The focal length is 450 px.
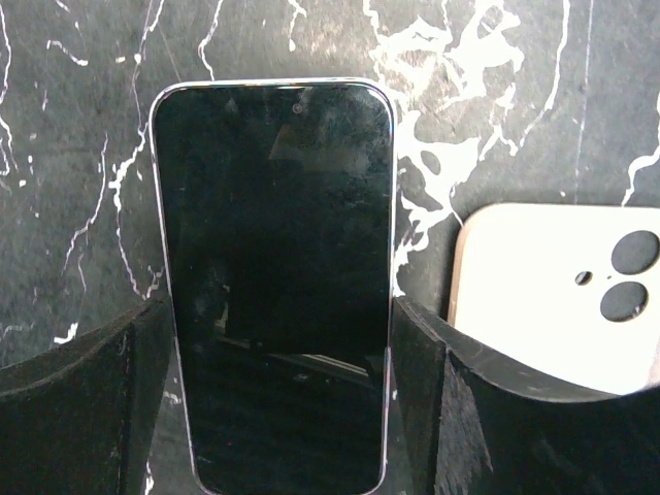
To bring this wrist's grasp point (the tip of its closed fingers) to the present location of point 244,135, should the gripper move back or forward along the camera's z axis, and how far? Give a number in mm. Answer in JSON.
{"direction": "back", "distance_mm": 22}

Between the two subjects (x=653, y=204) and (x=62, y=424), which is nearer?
(x=62, y=424)

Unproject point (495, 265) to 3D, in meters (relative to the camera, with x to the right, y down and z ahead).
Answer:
(0.056, 0.006, 0.154)

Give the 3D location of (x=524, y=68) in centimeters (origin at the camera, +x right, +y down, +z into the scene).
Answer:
(5.8, -5.4, 13.7)

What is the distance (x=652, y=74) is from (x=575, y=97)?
0.02 meters

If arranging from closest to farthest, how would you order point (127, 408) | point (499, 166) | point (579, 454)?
point (579, 454) < point (127, 408) < point (499, 166)

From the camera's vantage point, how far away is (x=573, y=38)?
0.14 metres

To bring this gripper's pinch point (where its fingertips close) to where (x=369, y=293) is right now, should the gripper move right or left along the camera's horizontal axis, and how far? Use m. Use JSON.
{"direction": "right", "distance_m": 0.028}

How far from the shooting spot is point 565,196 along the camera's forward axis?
0.489ft

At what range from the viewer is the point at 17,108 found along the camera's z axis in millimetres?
138

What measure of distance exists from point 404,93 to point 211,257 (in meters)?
0.08

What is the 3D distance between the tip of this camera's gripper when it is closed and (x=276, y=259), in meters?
0.02

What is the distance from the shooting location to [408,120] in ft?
0.46

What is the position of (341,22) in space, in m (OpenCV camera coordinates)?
(0.003, -0.066, 0.132)

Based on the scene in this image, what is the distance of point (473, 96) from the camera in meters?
0.14

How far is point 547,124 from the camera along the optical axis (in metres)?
0.14

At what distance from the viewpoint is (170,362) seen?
16.6 cm

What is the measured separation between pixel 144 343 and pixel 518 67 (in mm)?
133

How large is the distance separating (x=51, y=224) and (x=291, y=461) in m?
0.12

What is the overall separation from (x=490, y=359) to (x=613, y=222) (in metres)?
0.09

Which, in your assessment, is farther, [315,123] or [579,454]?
[315,123]

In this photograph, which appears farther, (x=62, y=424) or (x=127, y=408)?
(x=127, y=408)

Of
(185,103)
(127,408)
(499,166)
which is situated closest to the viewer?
(127,408)

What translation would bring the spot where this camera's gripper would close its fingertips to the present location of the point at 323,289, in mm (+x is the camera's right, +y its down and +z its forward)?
(14, -6, -8)

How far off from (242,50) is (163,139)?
37 mm

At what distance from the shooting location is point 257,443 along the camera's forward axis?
0.16 metres

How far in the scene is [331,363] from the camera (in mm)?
148
